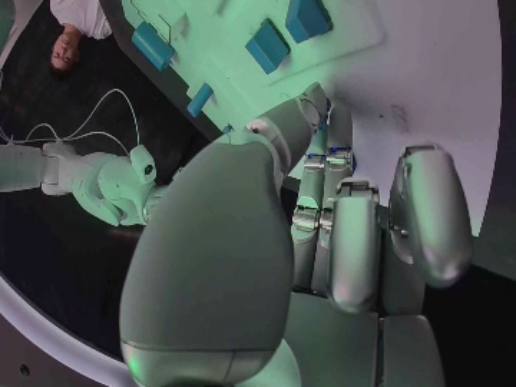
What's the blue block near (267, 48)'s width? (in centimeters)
2.0 cm or so.

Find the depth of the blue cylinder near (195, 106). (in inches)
I'd estimate 9.0 in.

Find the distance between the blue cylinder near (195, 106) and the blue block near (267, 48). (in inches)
Estimated: 6.1 in.

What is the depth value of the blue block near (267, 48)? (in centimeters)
The camera is 10.7 cm from the blue block near (267, 48).

